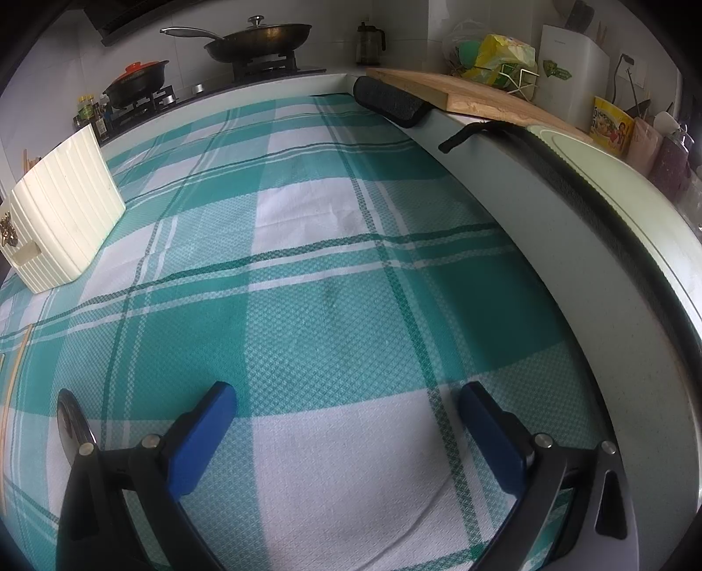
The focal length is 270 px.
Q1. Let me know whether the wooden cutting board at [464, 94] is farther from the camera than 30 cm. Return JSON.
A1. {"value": false}

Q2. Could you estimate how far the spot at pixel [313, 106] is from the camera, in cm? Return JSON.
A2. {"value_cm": 40.5}

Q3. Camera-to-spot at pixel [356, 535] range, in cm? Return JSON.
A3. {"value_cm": 7.4}

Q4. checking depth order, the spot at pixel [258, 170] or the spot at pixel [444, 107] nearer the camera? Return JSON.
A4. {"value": "spot at pixel [444, 107]"}

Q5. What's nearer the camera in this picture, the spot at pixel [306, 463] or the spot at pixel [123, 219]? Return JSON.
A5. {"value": "spot at pixel [306, 463]"}

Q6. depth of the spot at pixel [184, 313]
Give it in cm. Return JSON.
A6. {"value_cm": 13.7}

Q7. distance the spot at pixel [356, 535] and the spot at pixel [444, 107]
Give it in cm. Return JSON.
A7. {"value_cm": 27.4}

